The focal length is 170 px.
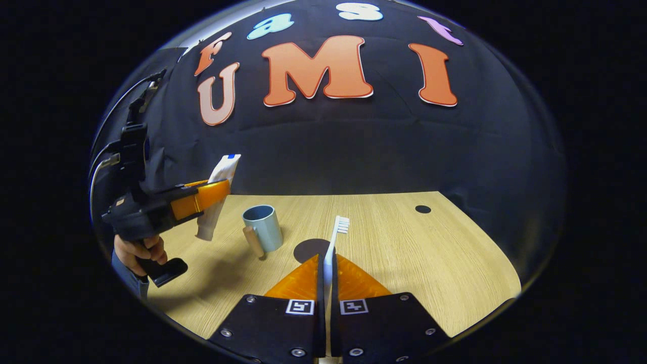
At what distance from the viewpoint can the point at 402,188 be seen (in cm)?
52.6

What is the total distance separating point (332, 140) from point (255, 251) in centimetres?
41.3

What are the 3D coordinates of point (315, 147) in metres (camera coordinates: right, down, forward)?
(-0.032, -0.147, 0.518)

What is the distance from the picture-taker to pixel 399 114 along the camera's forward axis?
0.405 metres

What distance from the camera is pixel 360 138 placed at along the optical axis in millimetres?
474

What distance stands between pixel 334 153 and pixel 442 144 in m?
0.372

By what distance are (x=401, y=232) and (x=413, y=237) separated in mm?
35

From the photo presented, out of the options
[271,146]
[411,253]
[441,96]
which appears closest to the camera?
[411,253]

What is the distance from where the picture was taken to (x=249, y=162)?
1.947ft

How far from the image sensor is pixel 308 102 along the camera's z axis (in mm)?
445

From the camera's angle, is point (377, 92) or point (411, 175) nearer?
point (377, 92)

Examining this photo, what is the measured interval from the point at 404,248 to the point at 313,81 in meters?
0.566

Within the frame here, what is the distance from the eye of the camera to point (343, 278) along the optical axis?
9.7 centimetres

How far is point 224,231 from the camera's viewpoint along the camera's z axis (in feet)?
1.271

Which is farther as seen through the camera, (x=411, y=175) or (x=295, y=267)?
(x=411, y=175)

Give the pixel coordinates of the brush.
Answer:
(333, 242)

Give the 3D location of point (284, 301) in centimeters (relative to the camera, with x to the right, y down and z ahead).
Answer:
(-2.1, 6.8, 6.2)

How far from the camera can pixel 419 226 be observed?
1.125ft
